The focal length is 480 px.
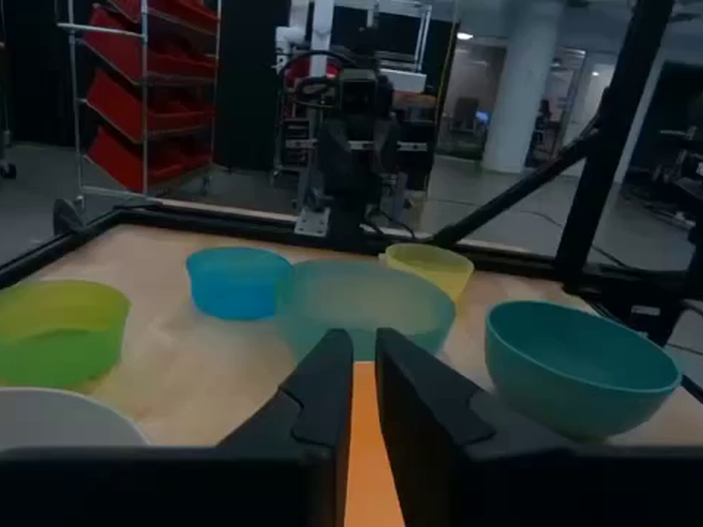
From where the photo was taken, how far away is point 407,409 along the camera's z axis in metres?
0.080

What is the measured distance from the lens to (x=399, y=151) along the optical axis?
0.593 m

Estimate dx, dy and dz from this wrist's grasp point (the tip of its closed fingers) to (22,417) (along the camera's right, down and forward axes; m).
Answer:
(-0.188, 0.067, 0.143)

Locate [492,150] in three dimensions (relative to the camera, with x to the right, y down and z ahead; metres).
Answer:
(1.461, -1.178, 5.018)

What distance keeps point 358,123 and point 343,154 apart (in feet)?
0.236

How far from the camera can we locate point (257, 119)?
13.779 feet

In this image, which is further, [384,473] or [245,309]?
[245,309]

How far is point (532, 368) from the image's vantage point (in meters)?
0.375

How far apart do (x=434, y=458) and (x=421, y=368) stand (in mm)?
18

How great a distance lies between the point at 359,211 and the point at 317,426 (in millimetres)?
696

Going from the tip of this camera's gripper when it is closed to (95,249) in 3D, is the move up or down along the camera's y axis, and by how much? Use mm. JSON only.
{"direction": "up", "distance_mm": 39}

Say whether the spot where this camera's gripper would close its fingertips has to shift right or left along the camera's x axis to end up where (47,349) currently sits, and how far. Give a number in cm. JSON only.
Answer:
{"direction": "left", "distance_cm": 24.1}

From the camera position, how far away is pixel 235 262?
57.6 centimetres

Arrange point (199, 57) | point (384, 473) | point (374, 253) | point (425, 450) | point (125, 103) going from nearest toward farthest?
point (425, 450), point (384, 473), point (374, 253), point (125, 103), point (199, 57)

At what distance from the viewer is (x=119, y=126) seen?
2.830 metres

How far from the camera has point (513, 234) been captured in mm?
3816

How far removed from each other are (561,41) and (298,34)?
3.057 m

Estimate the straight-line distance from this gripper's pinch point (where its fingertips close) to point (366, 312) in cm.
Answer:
43.7

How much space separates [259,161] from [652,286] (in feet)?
12.882

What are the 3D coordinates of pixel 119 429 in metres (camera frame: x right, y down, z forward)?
(-0.125, 0.090, 0.247)

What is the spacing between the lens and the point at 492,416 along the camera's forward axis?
6.6 centimetres

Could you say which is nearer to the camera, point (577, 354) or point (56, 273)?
point (577, 354)

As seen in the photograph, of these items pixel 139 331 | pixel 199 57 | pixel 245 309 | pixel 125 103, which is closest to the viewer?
pixel 139 331

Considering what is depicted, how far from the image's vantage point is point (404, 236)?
835 millimetres

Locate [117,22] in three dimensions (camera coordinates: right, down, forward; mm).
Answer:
(-1343, -1385, 2641)

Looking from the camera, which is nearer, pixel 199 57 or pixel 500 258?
pixel 500 258

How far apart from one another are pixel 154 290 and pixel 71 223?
210mm
